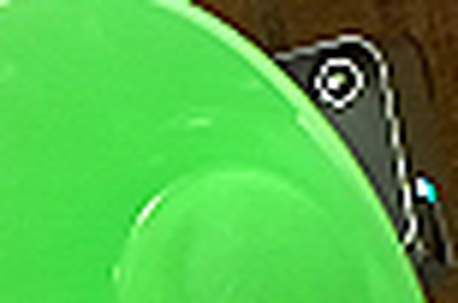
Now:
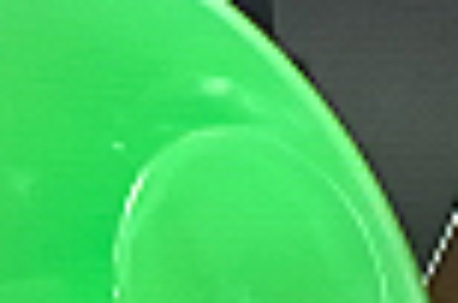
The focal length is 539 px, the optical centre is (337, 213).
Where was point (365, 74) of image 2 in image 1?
hidden
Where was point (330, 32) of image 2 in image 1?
hidden
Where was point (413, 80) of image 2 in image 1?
hidden
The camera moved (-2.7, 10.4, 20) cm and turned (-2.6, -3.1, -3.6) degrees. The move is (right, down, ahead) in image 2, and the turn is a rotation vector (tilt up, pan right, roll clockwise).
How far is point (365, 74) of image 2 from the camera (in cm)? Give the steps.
Same point in image 1: hidden, so can't triangulate
Depth ≈ 48.2 cm
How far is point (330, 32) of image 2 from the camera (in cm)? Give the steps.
Same point in image 1: hidden, so can't triangulate
Depth ≈ 49.7 cm
